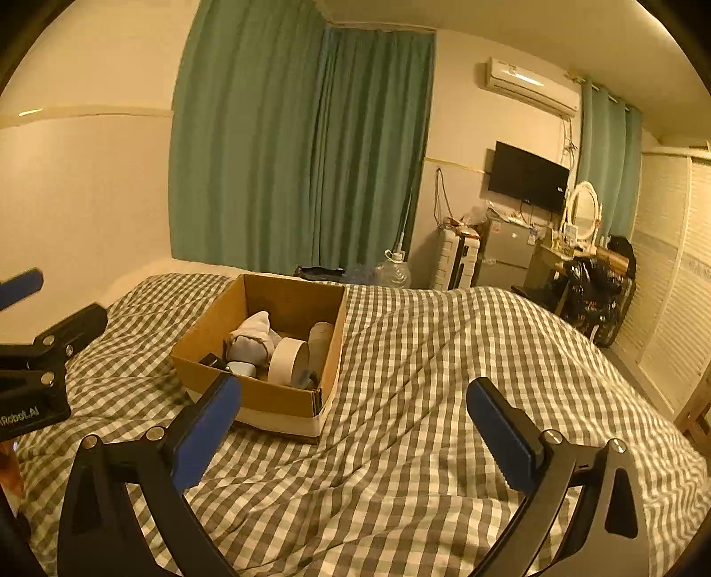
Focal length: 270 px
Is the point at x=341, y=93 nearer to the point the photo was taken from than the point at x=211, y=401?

no

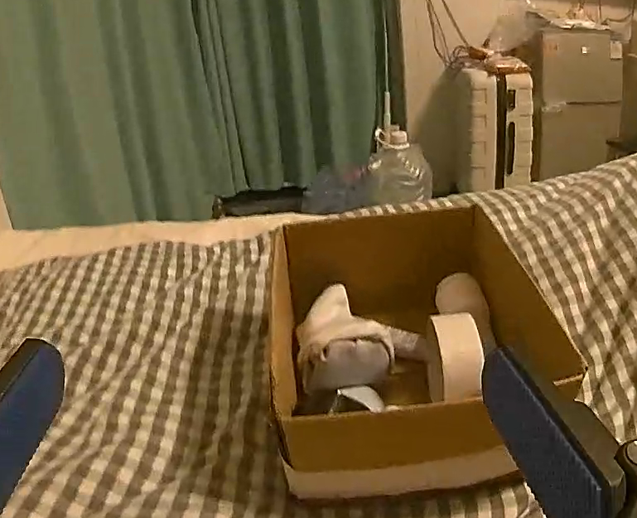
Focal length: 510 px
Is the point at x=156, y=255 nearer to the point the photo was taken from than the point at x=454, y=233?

no

